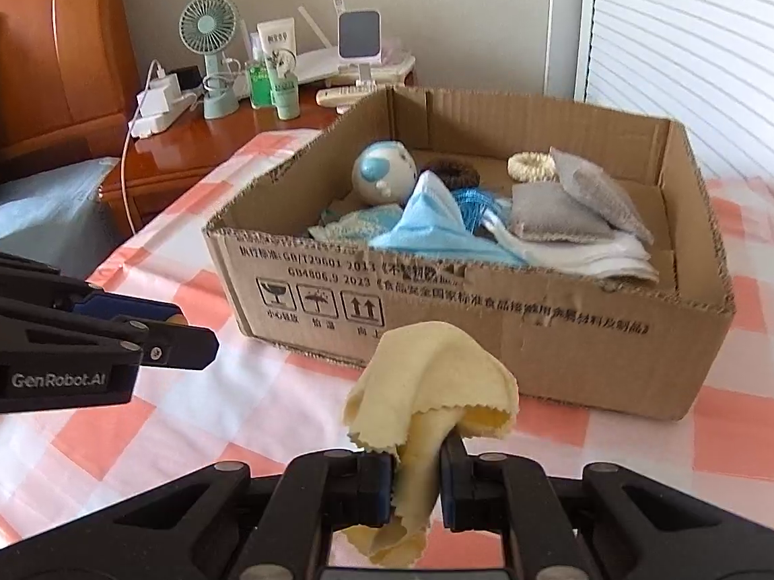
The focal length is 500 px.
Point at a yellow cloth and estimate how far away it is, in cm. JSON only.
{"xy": [431, 382], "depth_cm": 12.9}
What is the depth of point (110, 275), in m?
0.351
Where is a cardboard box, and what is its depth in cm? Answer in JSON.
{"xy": [621, 345], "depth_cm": 20.3}
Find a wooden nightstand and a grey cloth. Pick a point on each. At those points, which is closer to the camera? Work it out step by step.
Wooden nightstand: pixel (165, 163), depth: about 63.6 cm
Grey cloth: pixel (542, 208), depth: about 30.8 cm
Depths: 30.8 < 63.6
Closer: grey cloth
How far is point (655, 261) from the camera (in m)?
0.295
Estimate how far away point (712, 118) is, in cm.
50.0
